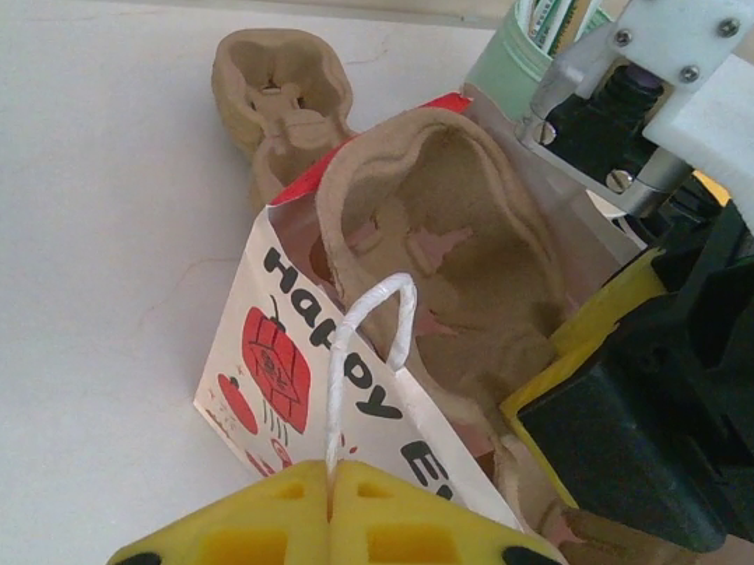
[request] Give the vertical distance between the gripper's pointing direction and the brown pulp cup carrier at 283,93 in the hand-mounted camera view. Answer in metres.
[reply] up 0.016
[request] Where is the brown pulp cup carrier at 283,93 left-right relative to the gripper fingers, and how far in metres?
[reply] left 0.040
[request] Tool tip moves 0.3 m along its heading. Still short of the brown pulp cup carrier at 283,93 afterwards?
[reply] Yes.
